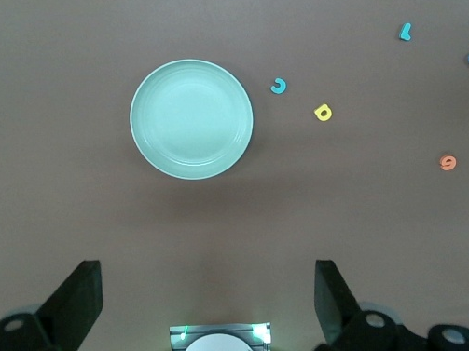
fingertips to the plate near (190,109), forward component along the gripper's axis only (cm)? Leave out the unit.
43.9
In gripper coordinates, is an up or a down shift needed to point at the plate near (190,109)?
up
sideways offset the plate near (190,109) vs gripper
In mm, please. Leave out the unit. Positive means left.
59
